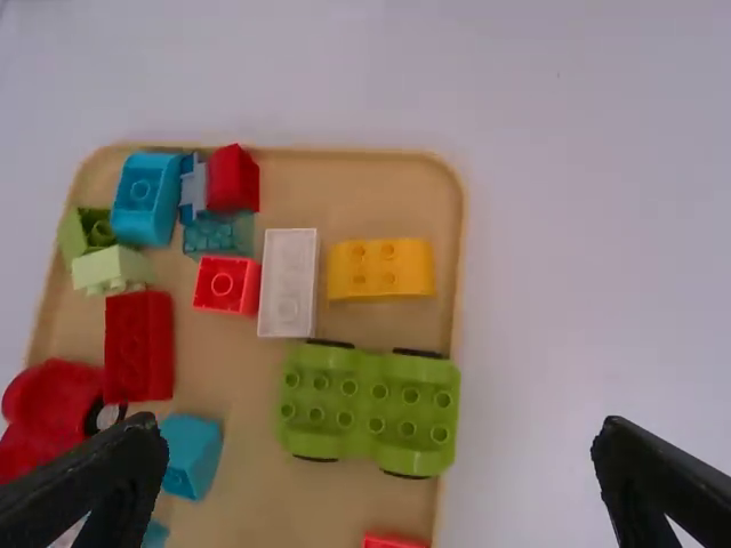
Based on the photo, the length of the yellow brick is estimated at six centimetres.
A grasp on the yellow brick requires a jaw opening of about three centimetres.
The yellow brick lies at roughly twenty-four centimetres from the camera.
